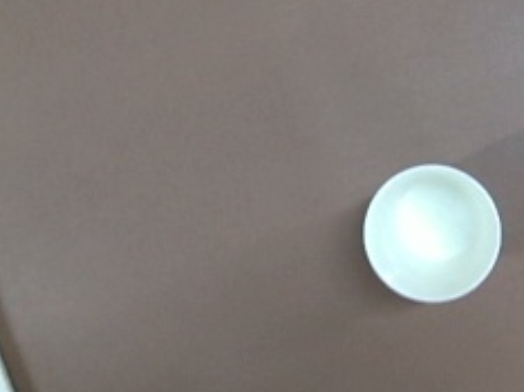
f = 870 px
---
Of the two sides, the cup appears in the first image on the right.
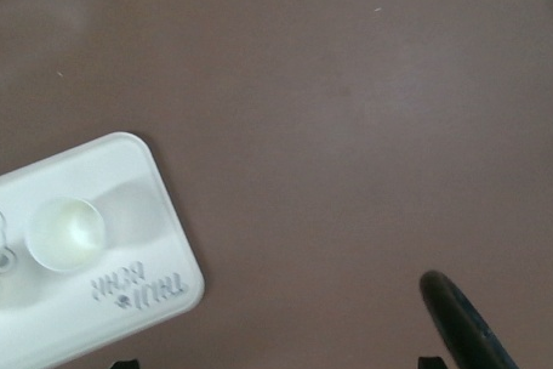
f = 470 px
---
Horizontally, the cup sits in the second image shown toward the left.
